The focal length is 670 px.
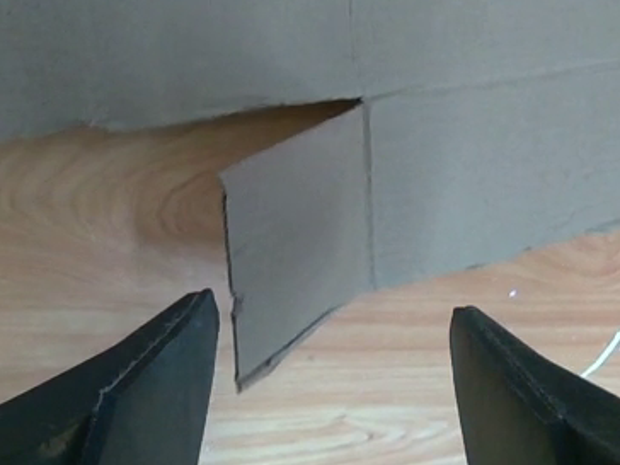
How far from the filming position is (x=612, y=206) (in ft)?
0.812

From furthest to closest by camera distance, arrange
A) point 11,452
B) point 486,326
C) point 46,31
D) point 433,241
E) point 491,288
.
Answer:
point 491,288, point 433,241, point 46,31, point 486,326, point 11,452

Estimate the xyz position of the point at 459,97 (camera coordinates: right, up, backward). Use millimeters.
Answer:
(46, 41, -202)

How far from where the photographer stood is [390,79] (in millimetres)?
190

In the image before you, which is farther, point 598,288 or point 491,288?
point 598,288

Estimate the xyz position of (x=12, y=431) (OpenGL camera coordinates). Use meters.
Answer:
(-0.033, -0.022, -0.076)

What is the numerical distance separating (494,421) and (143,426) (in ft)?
0.176

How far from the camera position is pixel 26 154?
0.158 metres

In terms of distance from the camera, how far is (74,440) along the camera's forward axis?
7.4 cm

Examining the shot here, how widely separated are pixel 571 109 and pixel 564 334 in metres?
0.098

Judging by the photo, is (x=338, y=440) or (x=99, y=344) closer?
(x=99, y=344)

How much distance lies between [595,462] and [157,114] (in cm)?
13.3

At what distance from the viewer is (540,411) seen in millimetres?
84

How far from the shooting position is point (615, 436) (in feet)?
0.243

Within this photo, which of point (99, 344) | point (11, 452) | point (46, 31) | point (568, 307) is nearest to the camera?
point (11, 452)

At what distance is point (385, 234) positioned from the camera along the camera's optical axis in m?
0.209

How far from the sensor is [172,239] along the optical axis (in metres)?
0.182

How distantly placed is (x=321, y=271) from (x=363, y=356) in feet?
0.135

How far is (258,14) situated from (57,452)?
12.7 centimetres

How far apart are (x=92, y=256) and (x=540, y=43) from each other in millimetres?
149

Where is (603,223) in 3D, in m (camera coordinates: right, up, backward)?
(0.113, 0.003, -0.250)

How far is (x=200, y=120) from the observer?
17.2 centimetres

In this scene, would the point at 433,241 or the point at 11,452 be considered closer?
the point at 11,452
